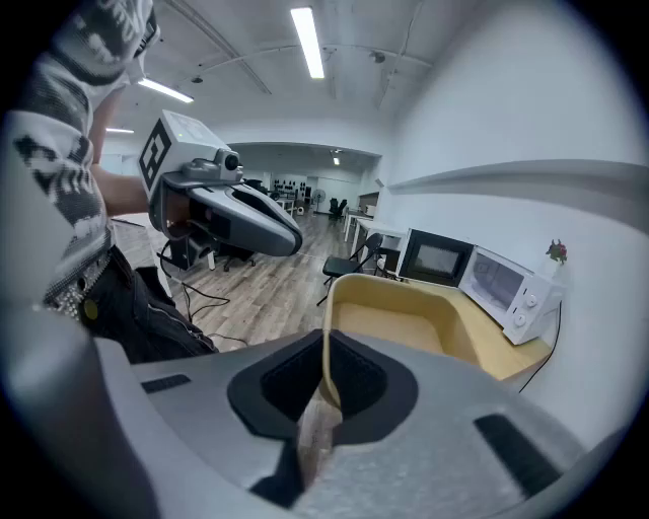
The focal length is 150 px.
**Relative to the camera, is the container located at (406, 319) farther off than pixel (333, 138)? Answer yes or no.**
no

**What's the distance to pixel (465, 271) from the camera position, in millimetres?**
about 620 millimetres

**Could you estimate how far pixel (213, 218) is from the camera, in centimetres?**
about 10.6 centimetres

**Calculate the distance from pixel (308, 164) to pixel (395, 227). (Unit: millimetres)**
about 3655 millimetres

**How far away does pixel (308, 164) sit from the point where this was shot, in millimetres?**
about 4542 millimetres

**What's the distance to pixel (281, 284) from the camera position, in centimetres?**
about 180.1 centimetres

